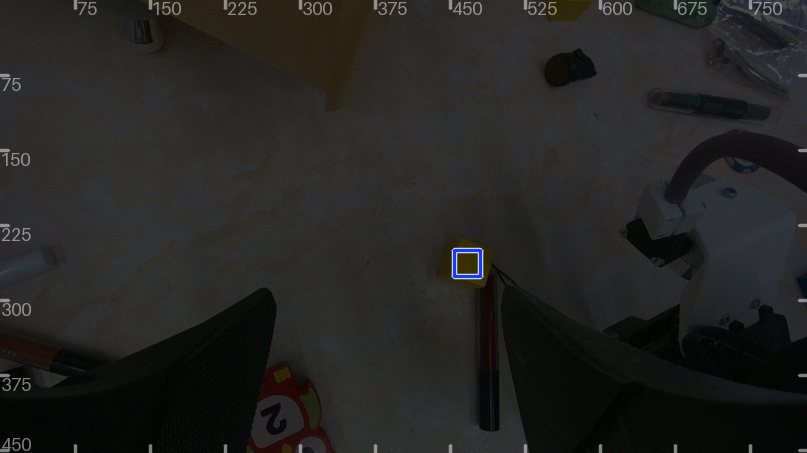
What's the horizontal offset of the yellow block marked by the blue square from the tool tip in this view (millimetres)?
Right by 50 millimeters
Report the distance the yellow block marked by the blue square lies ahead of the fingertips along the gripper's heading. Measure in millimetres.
87 millimeters
